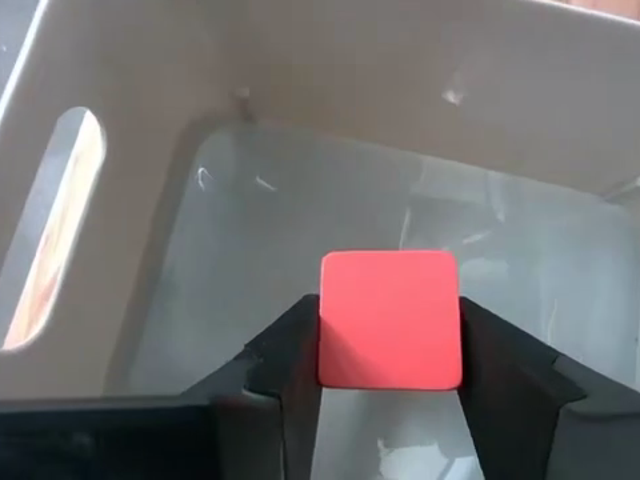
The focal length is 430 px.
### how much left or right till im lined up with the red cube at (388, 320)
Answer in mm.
Left by 4 mm

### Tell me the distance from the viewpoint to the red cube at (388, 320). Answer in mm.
93 mm

